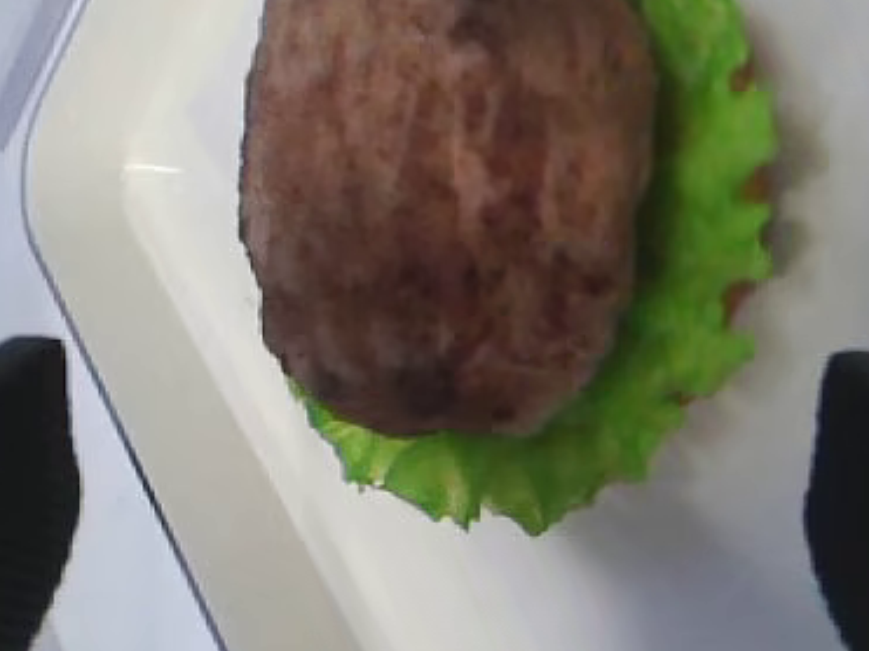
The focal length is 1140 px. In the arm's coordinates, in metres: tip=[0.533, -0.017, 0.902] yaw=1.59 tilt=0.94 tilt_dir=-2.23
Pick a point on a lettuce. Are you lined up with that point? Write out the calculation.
Lettuce: at (675, 354)
Going straight down, the gripper lands at: (760, 390)
Offset right in the image ≈ -0.011 m
Offset up in the image ≈ 0.005 m
Image right, in the arm's axes = (cos(yaw), sin(yaw)) = (cos(1.59), sin(1.59)) = (-0.019, 1.000)
Image up, in the arm's axes = (-sin(yaw), cos(yaw)) = (-1.000, -0.019)
Move = offset right × image right + offset up × image up = -0.011 × (-0.019, 1.000) + 0.005 × (-1.000, -0.019) = (-0.005, -0.011) m
New position = tip + move = (0.533, -0.017) + (-0.005, -0.011) = (0.528, -0.028) m
Length of the move = √((-0.005)² + (-0.011)²) = 0.012 m
Lined up (within 0.02 m)? 0.012 < 0.02, so yes
